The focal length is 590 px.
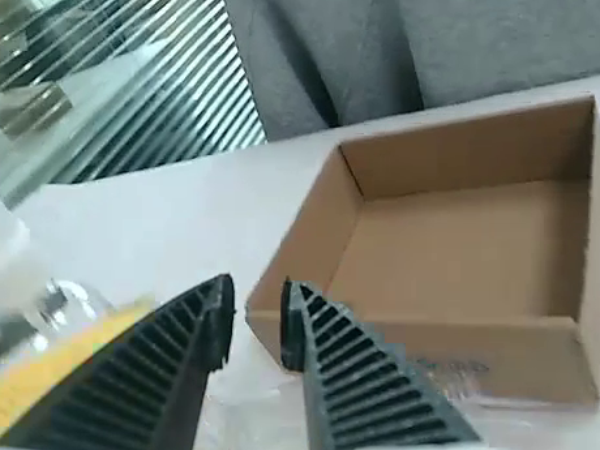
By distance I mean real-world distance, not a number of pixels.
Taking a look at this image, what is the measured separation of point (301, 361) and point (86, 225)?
1.928 ft

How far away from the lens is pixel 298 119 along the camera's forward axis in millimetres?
602

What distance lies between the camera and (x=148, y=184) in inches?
26.34

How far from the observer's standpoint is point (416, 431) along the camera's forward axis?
3.57 inches

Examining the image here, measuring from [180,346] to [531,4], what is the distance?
418mm

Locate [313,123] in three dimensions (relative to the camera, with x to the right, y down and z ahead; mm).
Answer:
(14, -105, 603)

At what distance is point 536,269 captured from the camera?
34.6 cm

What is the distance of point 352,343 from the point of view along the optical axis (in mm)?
109

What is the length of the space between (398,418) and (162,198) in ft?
1.83

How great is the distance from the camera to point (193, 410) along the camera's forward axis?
110 mm

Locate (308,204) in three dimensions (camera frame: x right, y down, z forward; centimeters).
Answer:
(0.6, -1.4, 39.3)

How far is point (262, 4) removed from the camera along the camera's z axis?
525 mm

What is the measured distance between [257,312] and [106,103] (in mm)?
776

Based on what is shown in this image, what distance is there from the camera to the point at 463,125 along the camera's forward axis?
0.38 m

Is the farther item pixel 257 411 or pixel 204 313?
pixel 257 411

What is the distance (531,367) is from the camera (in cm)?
26.2

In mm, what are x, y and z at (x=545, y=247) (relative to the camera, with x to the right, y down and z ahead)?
(144, 13, 355)

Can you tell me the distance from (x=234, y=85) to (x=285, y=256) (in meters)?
1.03

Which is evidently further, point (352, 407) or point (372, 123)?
point (372, 123)

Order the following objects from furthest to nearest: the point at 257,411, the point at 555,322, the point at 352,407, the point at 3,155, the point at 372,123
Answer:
the point at 3,155 > the point at 372,123 > the point at 257,411 > the point at 555,322 > the point at 352,407

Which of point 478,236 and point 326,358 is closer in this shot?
point 326,358

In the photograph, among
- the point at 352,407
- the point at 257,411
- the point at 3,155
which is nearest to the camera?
the point at 352,407

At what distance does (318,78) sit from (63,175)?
0.51 meters
